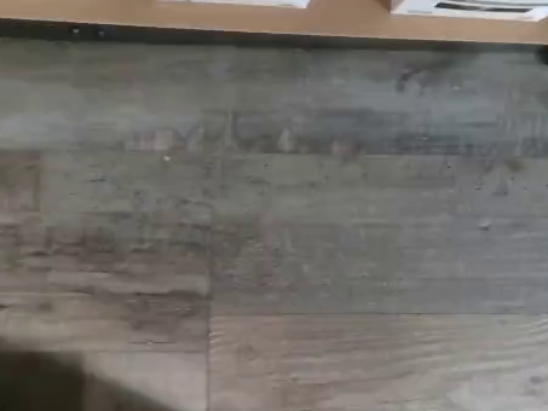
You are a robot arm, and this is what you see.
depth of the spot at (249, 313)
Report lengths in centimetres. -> 64.4 centimetres
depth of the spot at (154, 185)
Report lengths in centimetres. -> 63.8 centimetres
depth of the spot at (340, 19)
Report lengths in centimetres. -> 58.3 centimetres
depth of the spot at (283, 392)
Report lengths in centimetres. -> 64.7 centimetres
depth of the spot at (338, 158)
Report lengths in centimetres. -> 65.3 centimetres
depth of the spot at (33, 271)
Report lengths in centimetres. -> 62.8 centimetres
